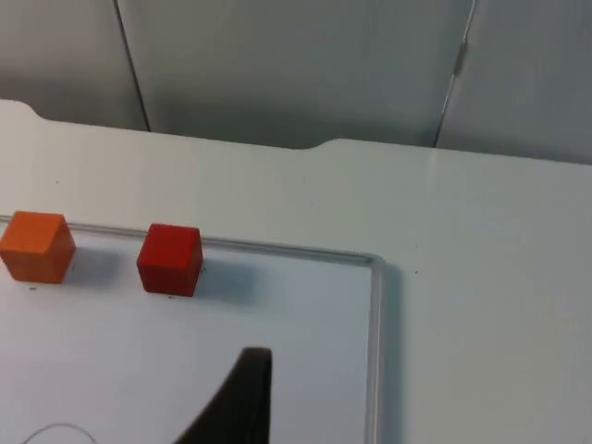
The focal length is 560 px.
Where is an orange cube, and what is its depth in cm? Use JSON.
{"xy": [38, 247], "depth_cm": 53.3}
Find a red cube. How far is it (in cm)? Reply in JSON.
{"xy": [171, 256], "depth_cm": 53.0}
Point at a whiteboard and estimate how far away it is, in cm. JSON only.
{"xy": [109, 358], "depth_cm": 52.7}
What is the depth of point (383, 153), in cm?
70.4
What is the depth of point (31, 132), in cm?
72.1
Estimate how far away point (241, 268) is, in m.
0.589
